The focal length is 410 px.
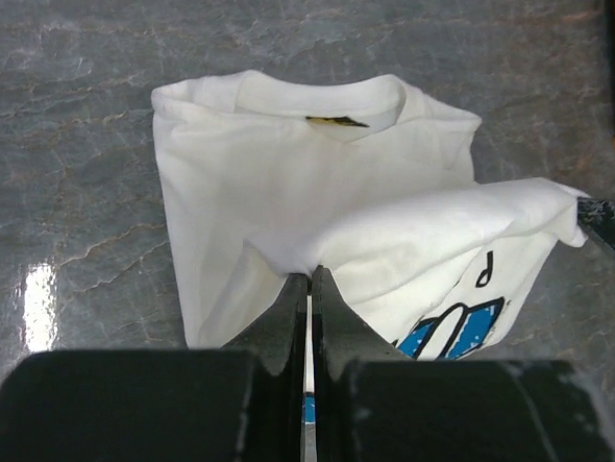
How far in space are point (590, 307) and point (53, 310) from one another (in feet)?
1.727

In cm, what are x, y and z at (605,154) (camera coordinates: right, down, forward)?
(36.0, -9.2, 48.1)

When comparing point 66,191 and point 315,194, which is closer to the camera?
point 66,191

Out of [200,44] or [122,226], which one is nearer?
[122,226]

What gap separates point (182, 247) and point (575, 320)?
43.1 cm

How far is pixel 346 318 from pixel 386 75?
30.1 centimetres

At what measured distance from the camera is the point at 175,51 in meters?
0.289

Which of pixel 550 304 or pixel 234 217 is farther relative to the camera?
pixel 550 304

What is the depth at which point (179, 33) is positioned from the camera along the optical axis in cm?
29.0

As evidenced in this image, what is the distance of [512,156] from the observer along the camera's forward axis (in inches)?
16.43

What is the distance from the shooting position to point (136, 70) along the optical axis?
0.278m

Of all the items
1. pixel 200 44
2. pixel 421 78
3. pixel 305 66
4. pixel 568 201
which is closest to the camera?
pixel 568 201

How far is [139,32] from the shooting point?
27.9 cm

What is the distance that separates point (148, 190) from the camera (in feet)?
0.914

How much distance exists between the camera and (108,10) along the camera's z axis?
27.2 cm

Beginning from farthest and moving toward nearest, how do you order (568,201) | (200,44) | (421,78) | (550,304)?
(550,304) > (421,78) > (200,44) > (568,201)

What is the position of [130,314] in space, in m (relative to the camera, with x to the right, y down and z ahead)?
(-0.117, 0.055, 0.271)

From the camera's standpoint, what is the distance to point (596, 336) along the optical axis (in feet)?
1.516

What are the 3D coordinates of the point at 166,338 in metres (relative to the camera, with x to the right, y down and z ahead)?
(-0.096, 0.073, 0.279)

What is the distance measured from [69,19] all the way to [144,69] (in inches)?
2.05

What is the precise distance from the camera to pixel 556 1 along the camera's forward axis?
0.456m

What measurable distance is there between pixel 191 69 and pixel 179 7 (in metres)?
0.045

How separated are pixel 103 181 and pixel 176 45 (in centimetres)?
11.0
